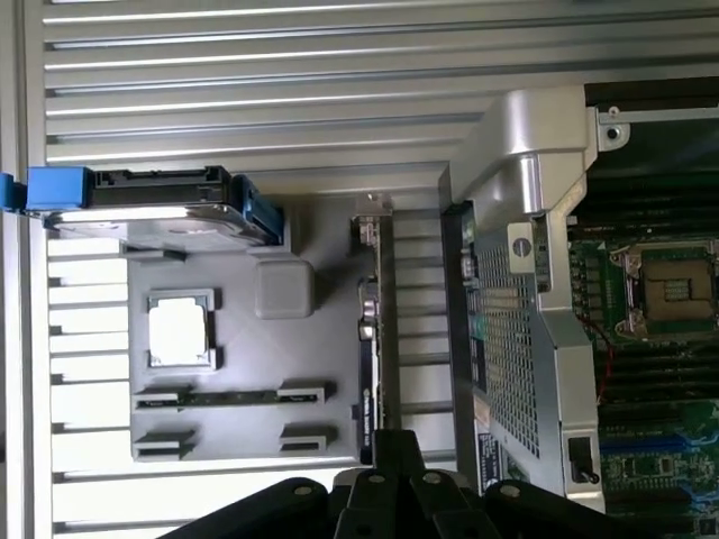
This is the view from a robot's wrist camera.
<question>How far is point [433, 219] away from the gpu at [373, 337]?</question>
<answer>5 inches</answer>
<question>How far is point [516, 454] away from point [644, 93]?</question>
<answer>8 inches</answer>
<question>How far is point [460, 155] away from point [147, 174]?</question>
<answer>7 inches</answer>
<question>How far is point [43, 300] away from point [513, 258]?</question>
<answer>15 inches</answer>
